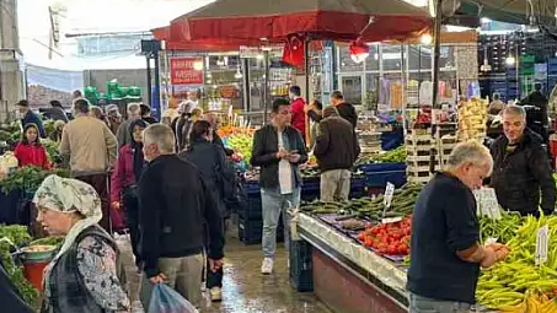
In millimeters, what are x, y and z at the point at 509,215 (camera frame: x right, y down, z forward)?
(1756, 446, 6151)

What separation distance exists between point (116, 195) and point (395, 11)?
4.34m

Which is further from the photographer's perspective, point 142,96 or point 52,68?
point 52,68

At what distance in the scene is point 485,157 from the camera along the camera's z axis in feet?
14.1

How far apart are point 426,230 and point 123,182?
5438 millimetres

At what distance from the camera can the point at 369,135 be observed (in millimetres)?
14946

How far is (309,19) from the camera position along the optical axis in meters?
9.61

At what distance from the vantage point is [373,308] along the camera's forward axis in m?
6.50

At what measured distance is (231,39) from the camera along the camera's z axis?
10421 mm

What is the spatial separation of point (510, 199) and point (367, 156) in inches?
272

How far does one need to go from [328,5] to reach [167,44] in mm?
4253

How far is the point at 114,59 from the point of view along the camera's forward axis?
41.7 metres

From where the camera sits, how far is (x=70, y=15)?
139ft

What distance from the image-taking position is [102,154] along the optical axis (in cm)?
1058

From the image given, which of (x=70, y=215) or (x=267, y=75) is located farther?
(x=267, y=75)

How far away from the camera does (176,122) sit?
13.8m

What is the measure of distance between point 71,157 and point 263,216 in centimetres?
273

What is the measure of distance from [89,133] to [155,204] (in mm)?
5001

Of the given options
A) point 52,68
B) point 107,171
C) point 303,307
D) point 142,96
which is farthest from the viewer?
point 52,68

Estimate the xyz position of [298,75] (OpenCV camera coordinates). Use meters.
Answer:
(0.44, -1.78, 17.80)

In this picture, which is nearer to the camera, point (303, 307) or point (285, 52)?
point (303, 307)

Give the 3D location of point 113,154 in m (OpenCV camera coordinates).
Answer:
(-2.19, -0.04, 10.92)

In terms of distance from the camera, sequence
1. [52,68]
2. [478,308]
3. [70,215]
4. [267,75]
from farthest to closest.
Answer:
[52,68]
[267,75]
[478,308]
[70,215]
